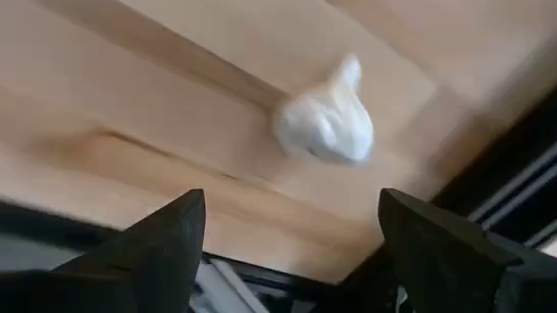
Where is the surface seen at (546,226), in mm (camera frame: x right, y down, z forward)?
(143, 38, 181)

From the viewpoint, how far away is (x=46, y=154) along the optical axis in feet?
0.404

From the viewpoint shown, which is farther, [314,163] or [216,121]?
[314,163]

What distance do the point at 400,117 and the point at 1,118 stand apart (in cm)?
15.2

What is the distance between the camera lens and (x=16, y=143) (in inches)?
4.65

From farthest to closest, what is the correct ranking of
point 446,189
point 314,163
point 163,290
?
point 446,189, point 314,163, point 163,290

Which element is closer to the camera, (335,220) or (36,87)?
(36,87)

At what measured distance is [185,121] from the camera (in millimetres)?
125

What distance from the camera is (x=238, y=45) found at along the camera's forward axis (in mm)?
112

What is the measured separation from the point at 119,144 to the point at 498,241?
0.123 metres

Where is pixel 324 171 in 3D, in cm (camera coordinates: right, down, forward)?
(2.1, 0.7, 15.4)

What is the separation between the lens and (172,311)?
0.079 m

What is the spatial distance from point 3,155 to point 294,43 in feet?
0.379

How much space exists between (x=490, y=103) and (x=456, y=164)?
34 millimetres

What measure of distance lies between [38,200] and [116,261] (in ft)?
0.334

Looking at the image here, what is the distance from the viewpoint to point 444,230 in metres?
0.076

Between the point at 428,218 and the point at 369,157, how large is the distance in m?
0.072

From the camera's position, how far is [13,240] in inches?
5.47

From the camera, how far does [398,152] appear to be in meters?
0.155

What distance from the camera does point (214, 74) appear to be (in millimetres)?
116

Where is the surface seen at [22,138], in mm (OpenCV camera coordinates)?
(-93, -7, 117)

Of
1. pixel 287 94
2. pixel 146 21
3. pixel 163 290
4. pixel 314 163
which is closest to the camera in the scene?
pixel 163 290

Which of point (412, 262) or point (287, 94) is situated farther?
point (287, 94)
